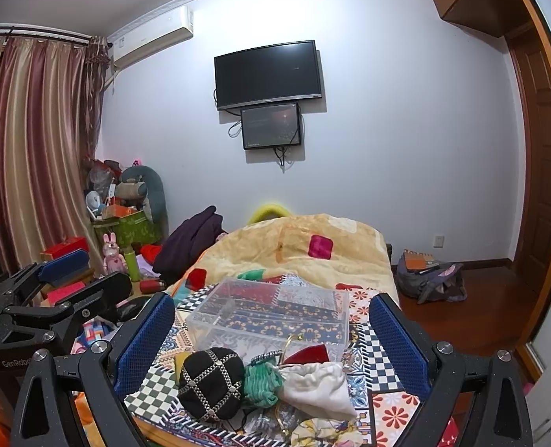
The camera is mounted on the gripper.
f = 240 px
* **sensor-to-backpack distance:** 4.0 feet
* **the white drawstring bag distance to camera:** 0.8 feet
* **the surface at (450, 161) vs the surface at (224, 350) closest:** the surface at (224, 350)
